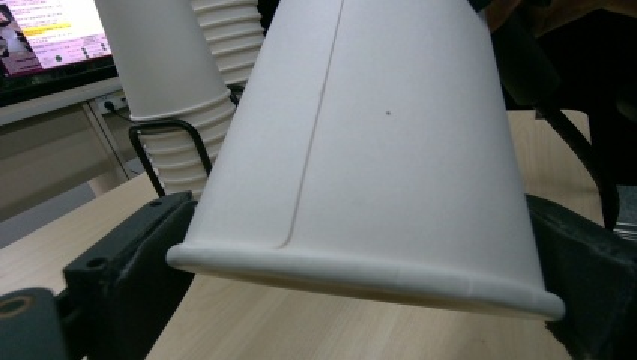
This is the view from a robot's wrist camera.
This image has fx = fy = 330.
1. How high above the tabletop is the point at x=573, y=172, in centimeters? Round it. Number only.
0
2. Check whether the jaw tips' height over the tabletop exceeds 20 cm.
no
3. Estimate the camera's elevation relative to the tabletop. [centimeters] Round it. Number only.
18
